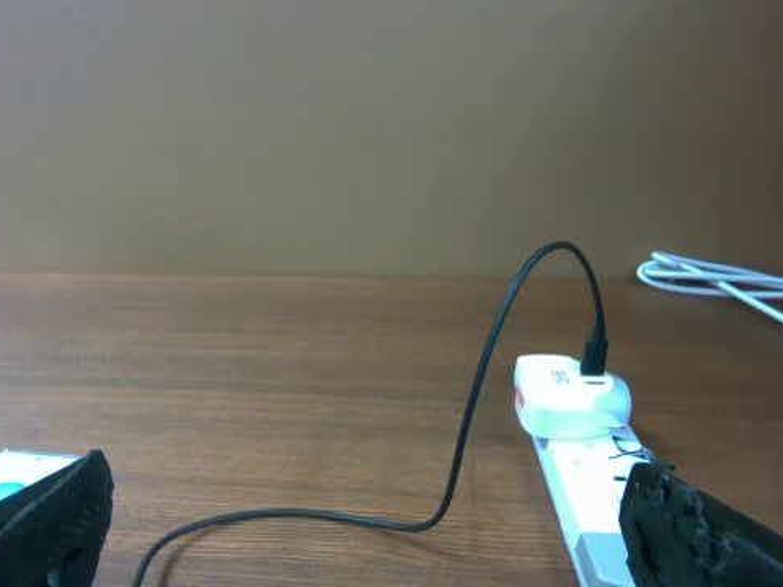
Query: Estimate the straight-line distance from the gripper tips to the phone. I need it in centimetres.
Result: approx. 35.1 cm
